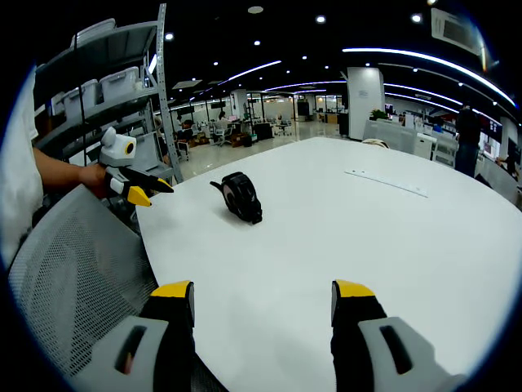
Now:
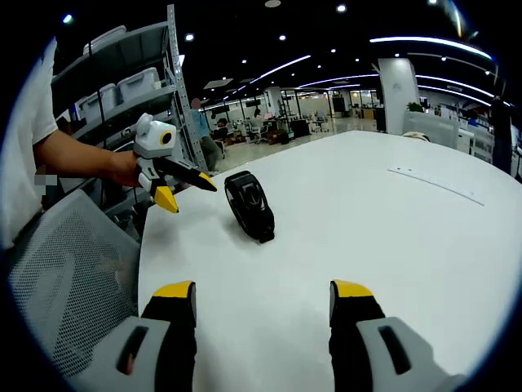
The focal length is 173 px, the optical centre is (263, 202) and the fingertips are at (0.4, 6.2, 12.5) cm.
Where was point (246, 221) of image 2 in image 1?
[242, 209]
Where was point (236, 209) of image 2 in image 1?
[232, 200]
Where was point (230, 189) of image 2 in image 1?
[229, 185]
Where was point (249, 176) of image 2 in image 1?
[243, 176]
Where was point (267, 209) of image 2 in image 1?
[255, 200]
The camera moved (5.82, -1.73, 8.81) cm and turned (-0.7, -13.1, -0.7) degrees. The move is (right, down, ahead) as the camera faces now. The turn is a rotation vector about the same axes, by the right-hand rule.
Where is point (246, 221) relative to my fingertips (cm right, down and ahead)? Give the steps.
Match in image 1: (242, 209)
Lens distortion: small
Without the rotation = (242, 209) rotated by (0.7, 13.1, 0.7) degrees = (282, 207)
Parallax in x = 282 - 246 = 36 px
Pixels from centre = 282 - 263 = 19 px
Depth = (focal length * move right - pixels from centre * move ahead) / parallax = (173 * 5.82 - 19 * 8.81) / 36 = (1006.86 - 167.39) / 36 = 839.47 / 36 = 23.3 cm
Right of the camera = (x - centre x) * depth / focal length = (246 - 263) * 23.3 / 173 = -2.3 cm
Down from the camera = (y - centre y) * depth / focal length = (221 - 202) * 23.3 / 173 = 2.6 cm
Offset = (right, down, depth) - fingertips = (-2.3, 2.6, 23.3) - (0.4, 6.2, 12.5) = (-2.7, -3.6, 10.8) cm
If I closed now, would that point be between the fingertips? no
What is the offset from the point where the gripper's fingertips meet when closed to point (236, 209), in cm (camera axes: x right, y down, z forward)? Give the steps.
Match in image 1: (232, 200)
Lens distortion: small
Without the rotation = (232, 200) rotated by (0.7, 13.1, 0.7) degrees = (272, 198)
Parallax in x = 272 - 236 = 36 px
Pixels from centre = 272 - 263 = 9 px
Depth = (focal length * move right - pixels from centre * move ahead) / parallax = (173 * 5.82 - 9 * 8.81) / 36 = (1006.86 - 79.29) / 36 = 927.57 / 36 = 25.8 cm
Right of the camera ~ -4.2 cm
Down from the camera ~ 1.1 cm
Offset = (right, down, depth) - fingertips = (-4.2, 1.1, 25.8) - (0.4, 6.2, 12.5) = (-4.6, -5.1, 13.3) cm
If I closed now, would that point be between the fingertips? no
